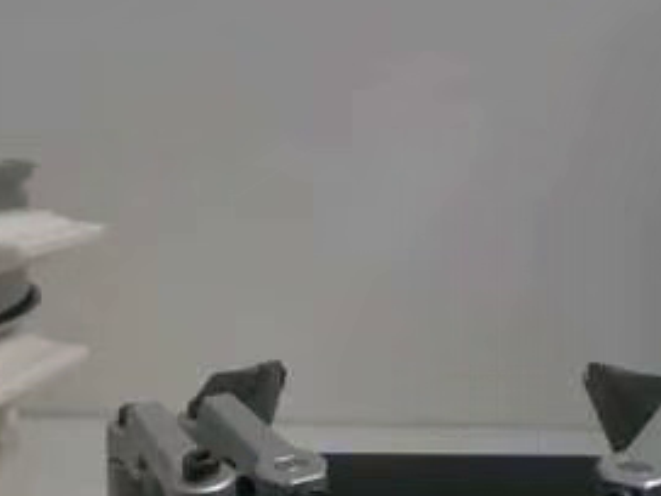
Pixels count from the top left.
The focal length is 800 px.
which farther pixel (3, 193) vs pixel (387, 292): Pixel (387, 292).
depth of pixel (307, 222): 0.66 metres.
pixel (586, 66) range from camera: 0.62 metres.
